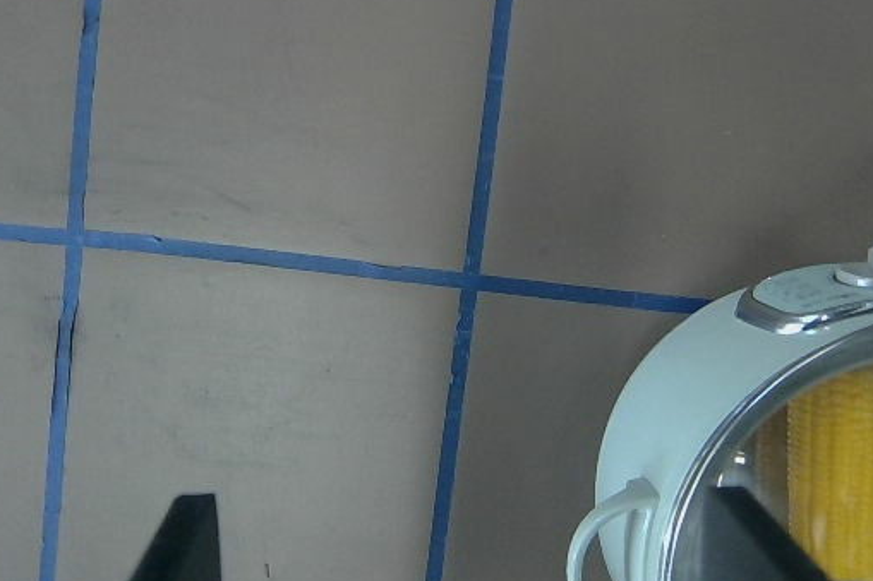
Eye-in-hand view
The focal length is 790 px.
What is the current distance between the fingertips and the long yellow corn cob at (846, 422) (m)? No need to be exact. 0.30 m
